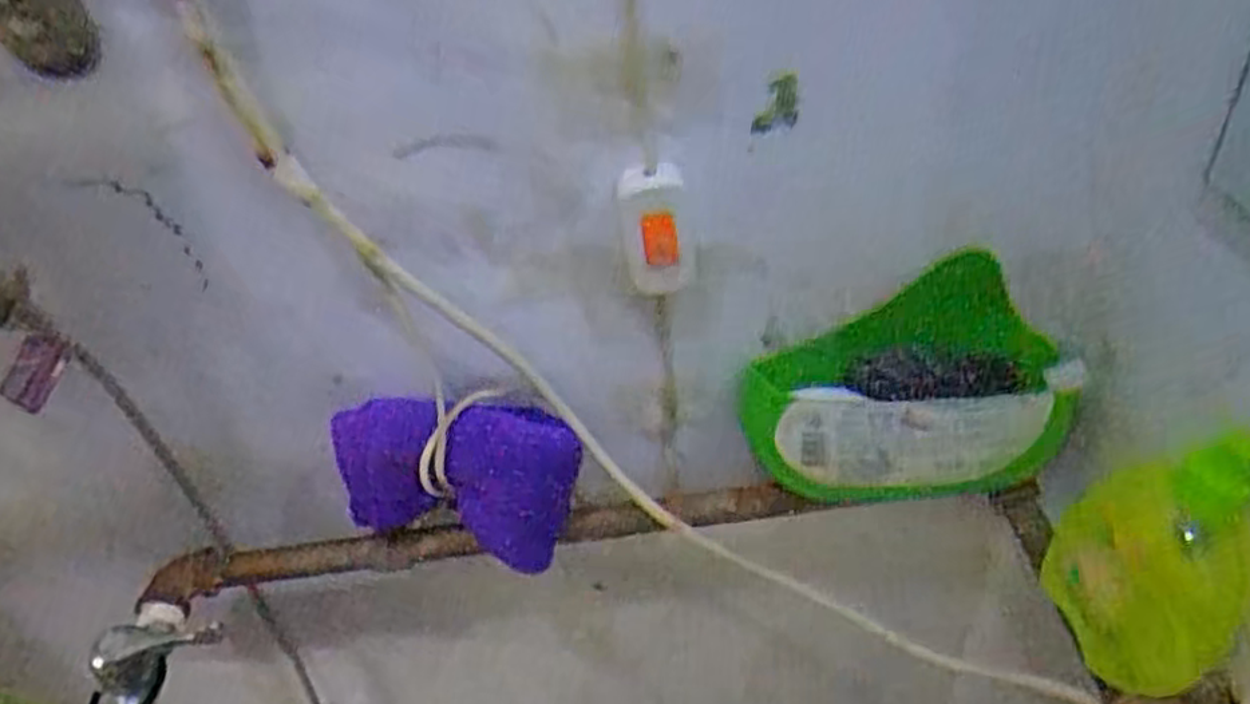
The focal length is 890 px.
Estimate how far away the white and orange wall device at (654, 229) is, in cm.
45.2
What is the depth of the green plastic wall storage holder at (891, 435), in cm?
51.4
